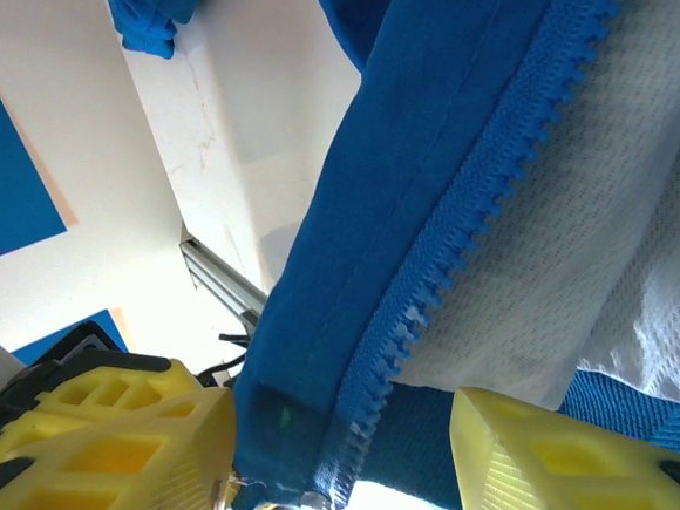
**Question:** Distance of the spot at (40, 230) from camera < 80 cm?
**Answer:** Yes

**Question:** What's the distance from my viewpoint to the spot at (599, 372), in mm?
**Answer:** It's roughly 148 mm from the lens.

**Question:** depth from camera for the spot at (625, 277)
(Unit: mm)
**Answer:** Roughly 130 mm.

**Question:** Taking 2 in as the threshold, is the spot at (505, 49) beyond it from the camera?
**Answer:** Yes

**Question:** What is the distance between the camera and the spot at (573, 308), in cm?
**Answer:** 11.7 cm or so.

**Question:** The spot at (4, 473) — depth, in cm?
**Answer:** Depth: 6.1 cm.

